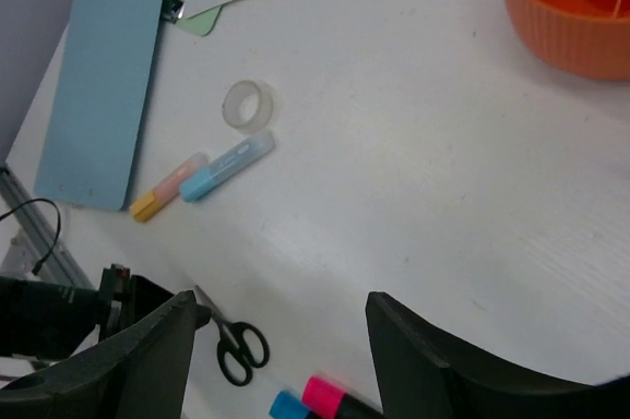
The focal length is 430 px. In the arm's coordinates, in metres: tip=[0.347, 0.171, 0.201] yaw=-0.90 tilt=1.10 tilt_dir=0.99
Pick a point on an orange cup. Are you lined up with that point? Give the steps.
Orange cup: pixel (570, 14)
Going straight down, the gripper lands at: (427, 304)
Gap right in the image ≈ 0.105 m
Gap up in the image ≈ 0.145 m
Image right, in the arm's axes = (cos(yaw), sin(yaw)) = (cos(-0.90), sin(-0.90)) = (0.622, -0.783)
Image up, in the arm's axes = (-sin(yaw), cos(yaw)) = (0.783, 0.622)
Move = gap right * image right + gap up * image up = 0.105 * (0.622, -0.783) + 0.145 * (0.783, 0.622) = (0.179, 0.008) m
New position = tip + move = (0.347, 0.171) + (0.179, 0.008) = (0.526, 0.179) m
Distance to move = sqrt(0.179^2 + 0.008^2) = 0.179 m
Lined up (within 0.02 m)? 0.179 >= 0.02, so no
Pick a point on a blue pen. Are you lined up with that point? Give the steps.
Blue pen: pixel (257, 145)
Going straight down, the gripper lands at: (427, 304)
Gap right in the image ≈ -0.149 m
Gap up in the image ≈ 0.155 m
Image right, in the arm's axes = (cos(yaw), sin(yaw)) = (cos(-0.90), sin(-0.90)) = (0.622, -0.783)
Image up, in the arm's axes = (-sin(yaw), cos(yaw)) = (0.783, 0.622)
Move = gap right * image right + gap up * image up = -0.149 * (0.622, -0.783) + 0.155 * (0.783, 0.622) = (0.029, 0.213) m
New position = tip + move = (0.347, 0.171) + (0.029, 0.213) = (0.376, 0.384) m
Distance to move = sqrt(0.029^2 + 0.213^2) = 0.215 m
Lined up (within 0.02 m)? 0.215 >= 0.02, so no
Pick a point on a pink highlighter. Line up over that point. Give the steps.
Pink highlighter: pixel (151, 204)
Going straight down, the gripper lands at: (427, 304)
Gap right in the image ≈ -0.295 m
Gap up in the image ≈ 0.116 m
Image right, in the arm's axes = (cos(yaw), sin(yaw)) = (cos(-0.90), sin(-0.90)) = (0.622, -0.783)
Image up, in the arm's axes = (-sin(yaw), cos(yaw)) = (0.783, 0.622)
Move = gap right * image right + gap up * image up = -0.295 * (0.622, -0.783) + 0.116 * (0.783, 0.622) = (-0.093, 0.303) m
New position = tip + move = (0.347, 0.171) + (-0.093, 0.303) = (0.254, 0.474) m
Distance to move = sqrt((-0.093)^2 + 0.303^2) = 0.317 m
Lined up already (within 0.02 m)? 0.317 >= 0.02, so no
